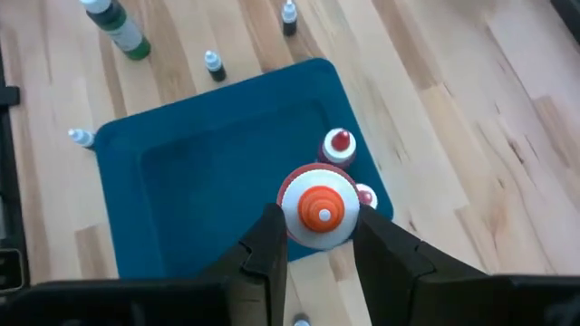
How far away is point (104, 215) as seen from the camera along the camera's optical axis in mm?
341

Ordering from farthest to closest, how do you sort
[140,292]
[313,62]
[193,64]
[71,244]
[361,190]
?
1. [193,64]
2. [71,244]
3. [313,62]
4. [361,190]
5. [140,292]

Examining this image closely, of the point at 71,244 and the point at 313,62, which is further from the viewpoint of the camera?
the point at 71,244

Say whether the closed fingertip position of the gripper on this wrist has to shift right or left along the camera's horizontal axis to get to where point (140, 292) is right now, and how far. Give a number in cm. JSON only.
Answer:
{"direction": "left", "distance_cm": 2.9}

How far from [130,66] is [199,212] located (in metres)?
0.22

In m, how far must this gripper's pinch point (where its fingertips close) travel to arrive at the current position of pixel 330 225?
0.01

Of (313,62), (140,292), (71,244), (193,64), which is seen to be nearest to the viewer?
(140,292)

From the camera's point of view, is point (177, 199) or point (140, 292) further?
point (177, 199)

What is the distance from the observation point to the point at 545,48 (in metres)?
0.38

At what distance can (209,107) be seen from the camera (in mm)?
321

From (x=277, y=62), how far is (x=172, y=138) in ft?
0.54

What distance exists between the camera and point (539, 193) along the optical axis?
13.33 inches

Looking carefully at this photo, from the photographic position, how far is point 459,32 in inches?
15.34

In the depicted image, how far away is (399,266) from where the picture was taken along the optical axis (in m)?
0.07

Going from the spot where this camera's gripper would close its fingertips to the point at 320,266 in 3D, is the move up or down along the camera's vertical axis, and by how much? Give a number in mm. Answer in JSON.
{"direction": "down", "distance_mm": 93}

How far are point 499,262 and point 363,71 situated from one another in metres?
0.27

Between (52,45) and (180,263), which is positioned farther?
(52,45)

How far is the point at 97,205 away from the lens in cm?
34.3

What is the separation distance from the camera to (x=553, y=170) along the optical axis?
0.34m

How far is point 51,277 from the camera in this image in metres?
0.33

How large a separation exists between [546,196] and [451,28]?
239 mm

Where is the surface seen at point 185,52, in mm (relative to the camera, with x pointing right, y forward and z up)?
(-141, 390, 151)

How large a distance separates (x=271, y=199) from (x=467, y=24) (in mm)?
349

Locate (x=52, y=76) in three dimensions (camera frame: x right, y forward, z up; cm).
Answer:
(-31.5, 38.4, 11.7)

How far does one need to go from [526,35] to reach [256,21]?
361 mm

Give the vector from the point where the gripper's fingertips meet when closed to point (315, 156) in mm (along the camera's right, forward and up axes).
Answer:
(19, 244, 29)

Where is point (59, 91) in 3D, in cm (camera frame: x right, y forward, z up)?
(-30.1, 37.9, 9.5)
